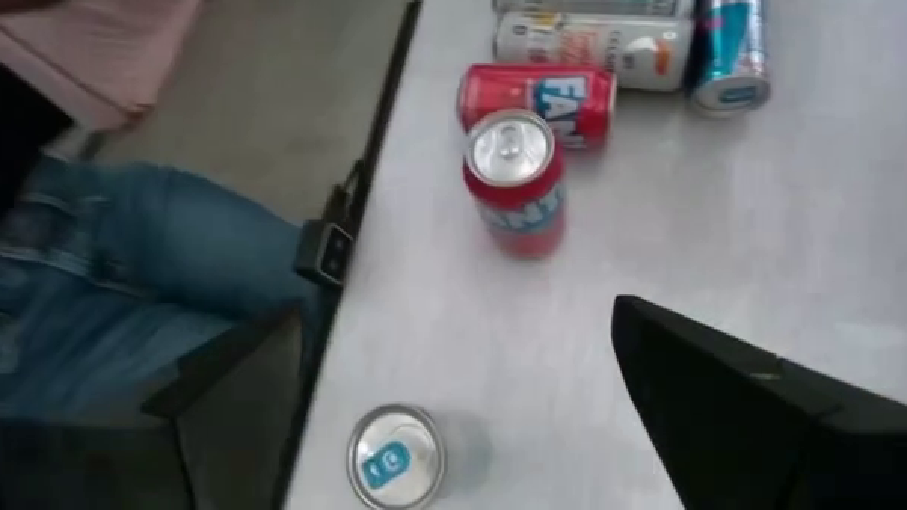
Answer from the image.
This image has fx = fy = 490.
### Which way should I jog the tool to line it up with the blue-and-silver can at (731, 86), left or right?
Right

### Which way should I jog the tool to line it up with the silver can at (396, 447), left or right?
Left

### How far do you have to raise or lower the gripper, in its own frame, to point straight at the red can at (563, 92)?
Up 28 millimetres

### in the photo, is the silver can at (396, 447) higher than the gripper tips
No

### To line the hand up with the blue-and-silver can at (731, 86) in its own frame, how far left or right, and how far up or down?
Right 219 millimetres, up 34 millimetres

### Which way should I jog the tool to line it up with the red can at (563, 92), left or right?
Right

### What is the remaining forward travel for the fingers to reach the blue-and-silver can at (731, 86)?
286 millimetres

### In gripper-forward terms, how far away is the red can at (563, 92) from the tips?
292 millimetres

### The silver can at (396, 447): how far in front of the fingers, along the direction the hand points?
95 millimetres

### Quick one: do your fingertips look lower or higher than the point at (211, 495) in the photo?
Higher

